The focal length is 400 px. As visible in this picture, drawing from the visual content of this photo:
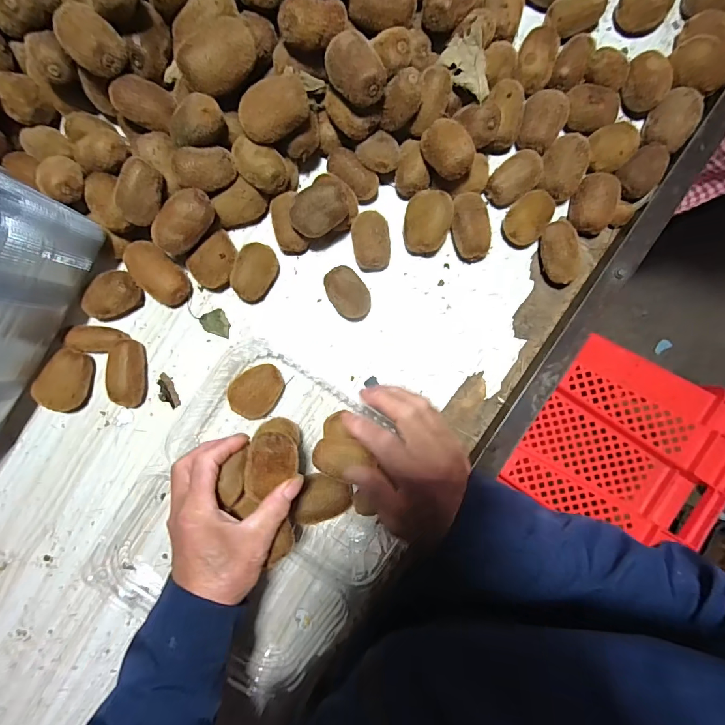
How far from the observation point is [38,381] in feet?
1.464

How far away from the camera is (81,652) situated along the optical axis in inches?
19.24

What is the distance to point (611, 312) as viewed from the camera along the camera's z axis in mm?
1310

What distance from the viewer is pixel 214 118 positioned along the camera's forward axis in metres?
0.396

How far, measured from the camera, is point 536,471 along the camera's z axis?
2.262 ft

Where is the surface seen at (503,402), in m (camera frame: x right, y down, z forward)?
(0.169, 0.048, 0.483)

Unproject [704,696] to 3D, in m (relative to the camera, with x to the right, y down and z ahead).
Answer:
(0.148, 0.145, 0.174)

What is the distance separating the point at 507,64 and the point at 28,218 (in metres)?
0.509

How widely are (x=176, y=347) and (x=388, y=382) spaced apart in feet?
0.845

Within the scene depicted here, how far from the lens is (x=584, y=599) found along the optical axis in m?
0.308

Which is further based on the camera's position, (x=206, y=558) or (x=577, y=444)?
(x=577, y=444)

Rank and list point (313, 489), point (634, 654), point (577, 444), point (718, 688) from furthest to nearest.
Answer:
point (577, 444) > point (313, 489) > point (634, 654) > point (718, 688)

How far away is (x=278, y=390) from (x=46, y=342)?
0.834 ft

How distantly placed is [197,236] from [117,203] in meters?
0.078

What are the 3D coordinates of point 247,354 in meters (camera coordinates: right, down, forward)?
(-0.136, -0.010, 0.475)

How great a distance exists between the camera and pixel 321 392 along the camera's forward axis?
0.481 metres

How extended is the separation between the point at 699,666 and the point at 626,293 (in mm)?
1384

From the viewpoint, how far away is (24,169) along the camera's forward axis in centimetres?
44.9

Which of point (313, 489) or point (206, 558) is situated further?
point (313, 489)

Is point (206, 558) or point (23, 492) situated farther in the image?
point (23, 492)

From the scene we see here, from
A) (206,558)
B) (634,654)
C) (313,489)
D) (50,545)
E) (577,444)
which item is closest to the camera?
(634,654)

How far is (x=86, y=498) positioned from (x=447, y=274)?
0.510 meters

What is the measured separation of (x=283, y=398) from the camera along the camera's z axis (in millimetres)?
477
